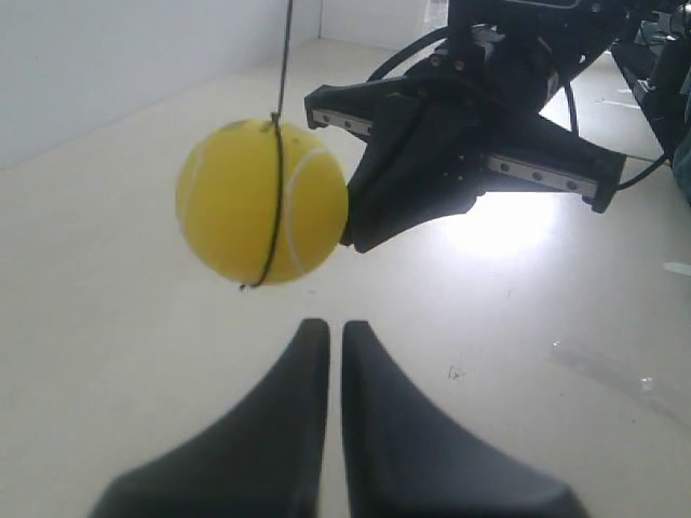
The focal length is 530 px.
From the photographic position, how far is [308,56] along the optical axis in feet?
3.567

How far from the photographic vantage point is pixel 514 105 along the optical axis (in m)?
0.245

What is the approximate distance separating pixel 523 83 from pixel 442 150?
67 millimetres

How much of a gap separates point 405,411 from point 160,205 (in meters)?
0.494

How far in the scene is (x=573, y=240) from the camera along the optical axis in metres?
0.540

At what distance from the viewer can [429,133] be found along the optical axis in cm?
23.3

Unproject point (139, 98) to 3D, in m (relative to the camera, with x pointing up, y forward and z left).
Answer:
(0.186, 0.731, 0.278)

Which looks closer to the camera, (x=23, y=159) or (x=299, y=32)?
(x=23, y=159)

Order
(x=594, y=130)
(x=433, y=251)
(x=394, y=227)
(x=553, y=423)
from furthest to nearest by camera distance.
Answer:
(x=594, y=130) > (x=433, y=251) > (x=553, y=423) > (x=394, y=227)

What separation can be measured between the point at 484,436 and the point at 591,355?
125 millimetres

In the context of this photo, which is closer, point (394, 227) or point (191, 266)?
point (394, 227)

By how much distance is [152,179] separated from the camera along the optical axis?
0.575m

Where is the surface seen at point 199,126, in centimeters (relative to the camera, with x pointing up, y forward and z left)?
(14.5, 71.5, 19.3)

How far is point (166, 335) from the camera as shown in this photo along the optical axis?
1.237 ft

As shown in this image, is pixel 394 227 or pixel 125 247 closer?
pixel 394 227

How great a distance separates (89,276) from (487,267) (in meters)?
0.339

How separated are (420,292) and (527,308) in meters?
0.088

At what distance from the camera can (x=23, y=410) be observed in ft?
1.029

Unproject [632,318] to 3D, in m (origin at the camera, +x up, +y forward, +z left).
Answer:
(-0.069, 0.439, -0.236)

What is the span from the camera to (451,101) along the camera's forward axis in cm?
24.2

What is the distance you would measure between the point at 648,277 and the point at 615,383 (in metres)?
0.163

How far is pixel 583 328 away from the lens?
0.423 metres

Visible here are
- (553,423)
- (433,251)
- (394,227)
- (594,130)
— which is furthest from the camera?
(594,130)
